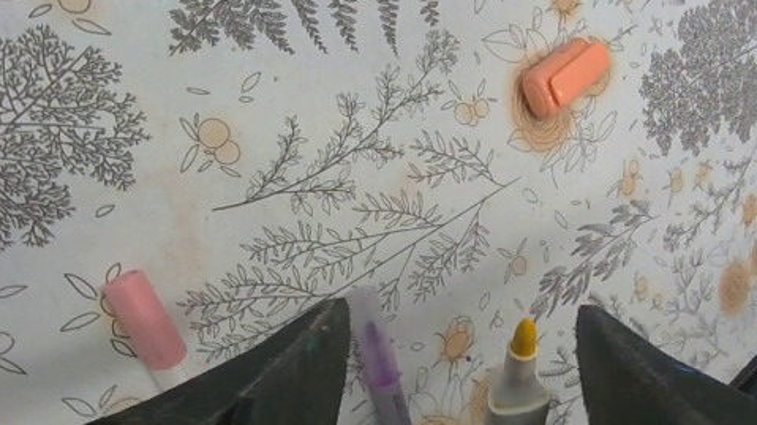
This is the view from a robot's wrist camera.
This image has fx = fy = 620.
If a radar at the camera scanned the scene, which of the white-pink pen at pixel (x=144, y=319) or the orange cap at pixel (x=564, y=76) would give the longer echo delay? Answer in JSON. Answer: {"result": "the orange cap"}
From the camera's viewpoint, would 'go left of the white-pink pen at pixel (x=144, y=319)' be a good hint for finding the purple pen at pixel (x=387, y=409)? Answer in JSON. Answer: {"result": "no"}
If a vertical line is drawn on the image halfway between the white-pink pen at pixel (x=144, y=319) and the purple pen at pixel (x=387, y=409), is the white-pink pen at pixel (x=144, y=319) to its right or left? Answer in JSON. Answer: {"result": "left"}
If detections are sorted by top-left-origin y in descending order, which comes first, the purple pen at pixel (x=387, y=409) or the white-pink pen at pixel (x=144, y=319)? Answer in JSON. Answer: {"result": "the purple pen"}
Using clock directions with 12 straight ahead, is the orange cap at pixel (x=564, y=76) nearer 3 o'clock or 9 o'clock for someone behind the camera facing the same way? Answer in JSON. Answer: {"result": "3 o'clock"}
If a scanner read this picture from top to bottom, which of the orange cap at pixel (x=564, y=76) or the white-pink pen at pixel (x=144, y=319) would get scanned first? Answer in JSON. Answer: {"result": "the orange cap"}
